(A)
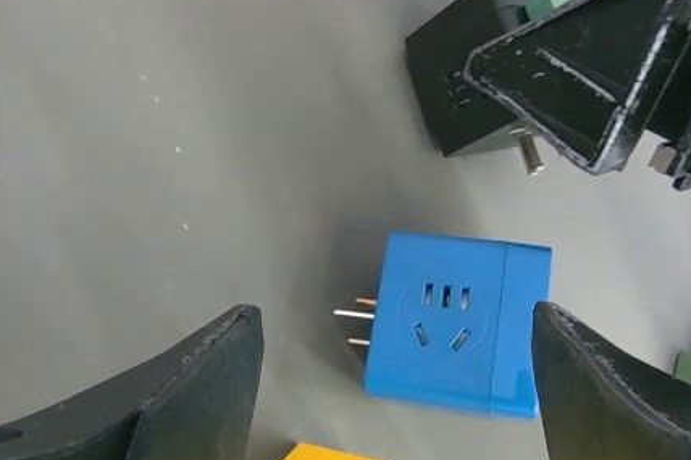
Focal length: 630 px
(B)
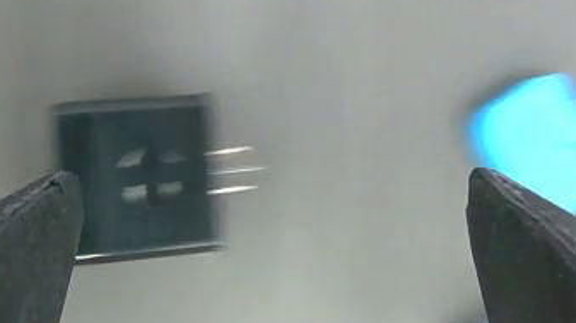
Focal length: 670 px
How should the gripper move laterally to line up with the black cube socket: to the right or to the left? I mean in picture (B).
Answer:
Left
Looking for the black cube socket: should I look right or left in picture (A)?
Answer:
Right
